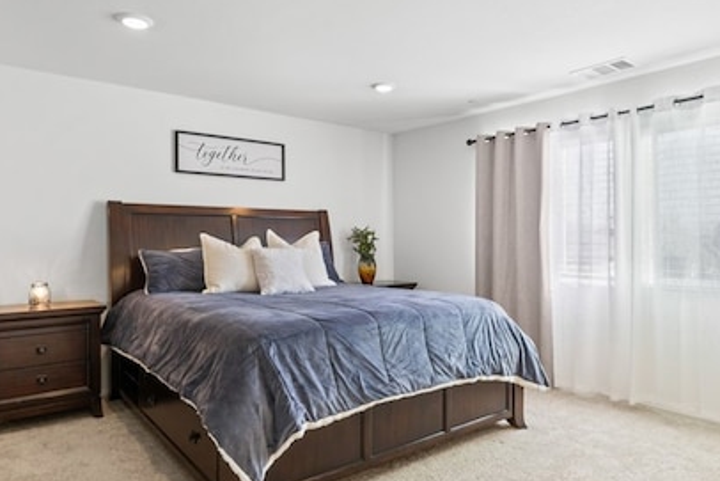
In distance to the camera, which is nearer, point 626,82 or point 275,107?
point 626,82

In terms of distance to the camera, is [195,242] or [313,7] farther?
[195,242]

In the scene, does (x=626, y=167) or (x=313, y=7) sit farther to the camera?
(x=626, y=167)

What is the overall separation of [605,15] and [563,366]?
8.62ft

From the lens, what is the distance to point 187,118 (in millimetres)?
4406

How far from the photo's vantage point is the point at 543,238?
411 cm

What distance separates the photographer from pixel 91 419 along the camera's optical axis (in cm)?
349

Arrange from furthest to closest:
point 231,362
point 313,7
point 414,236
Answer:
point 414,236 → point 313,7 → point 231,362

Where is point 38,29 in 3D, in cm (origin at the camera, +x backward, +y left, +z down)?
(-294, 177, -117)

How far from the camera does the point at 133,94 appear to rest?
4.15m

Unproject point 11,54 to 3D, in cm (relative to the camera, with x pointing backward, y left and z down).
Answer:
(-338, 220, -118)

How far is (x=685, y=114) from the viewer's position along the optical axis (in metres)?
3.35

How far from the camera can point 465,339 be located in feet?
9.57

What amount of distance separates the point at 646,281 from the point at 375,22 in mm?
2526

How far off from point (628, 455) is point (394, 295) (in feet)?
5.14

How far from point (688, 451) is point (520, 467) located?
100 centimetres

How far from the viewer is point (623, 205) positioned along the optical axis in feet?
12.0

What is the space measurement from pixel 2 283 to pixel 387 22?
3.06 metres

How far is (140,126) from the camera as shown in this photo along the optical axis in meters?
4.18

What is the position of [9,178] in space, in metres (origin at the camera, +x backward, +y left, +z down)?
(-3.67, 2.38, -0.43)

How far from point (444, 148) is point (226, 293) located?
2.60 meters

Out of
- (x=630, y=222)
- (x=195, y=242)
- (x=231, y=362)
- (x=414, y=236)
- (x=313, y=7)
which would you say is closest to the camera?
(x=231, y=362)

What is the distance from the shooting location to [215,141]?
4548 mm
